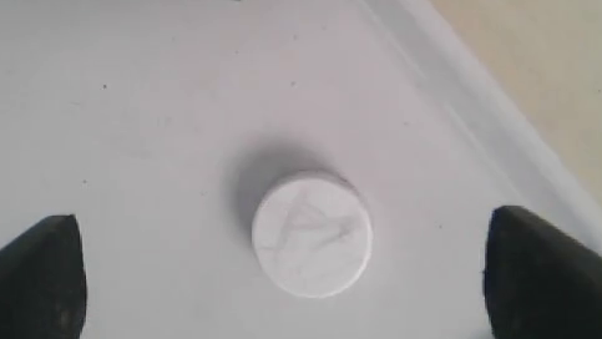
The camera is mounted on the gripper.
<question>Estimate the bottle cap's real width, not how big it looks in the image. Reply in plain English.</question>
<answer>Best guess: 3.9 centimeters.</answer>
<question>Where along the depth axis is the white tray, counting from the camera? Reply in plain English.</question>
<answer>21.9 centimeters or so.</answer>
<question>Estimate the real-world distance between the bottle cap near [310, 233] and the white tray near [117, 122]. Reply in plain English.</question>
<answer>Roughly 7.9 centimeters in a straight line.</answer>
